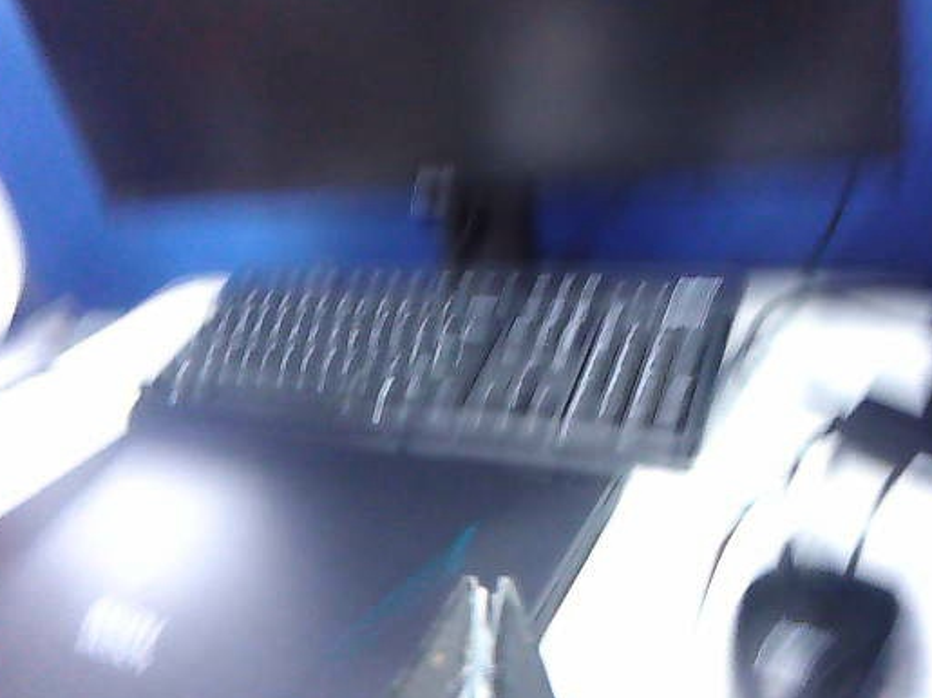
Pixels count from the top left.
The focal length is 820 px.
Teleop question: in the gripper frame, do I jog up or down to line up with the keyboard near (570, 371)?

Down.

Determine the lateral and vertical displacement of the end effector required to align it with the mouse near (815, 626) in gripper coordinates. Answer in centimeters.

9.8 cm right, 18.7 cm down.

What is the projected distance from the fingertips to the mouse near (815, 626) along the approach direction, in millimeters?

129 mm.

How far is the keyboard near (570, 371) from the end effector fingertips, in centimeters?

42.2 cm.

